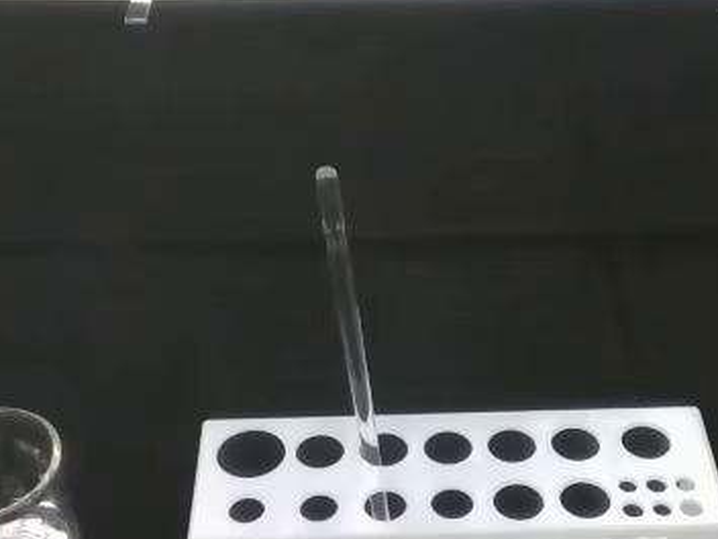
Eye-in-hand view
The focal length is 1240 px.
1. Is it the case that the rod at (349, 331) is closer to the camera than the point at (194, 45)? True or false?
True
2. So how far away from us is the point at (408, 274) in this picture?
0.782 metres
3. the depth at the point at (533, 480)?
0.532 metres
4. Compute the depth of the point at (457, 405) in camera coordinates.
0.693 metres
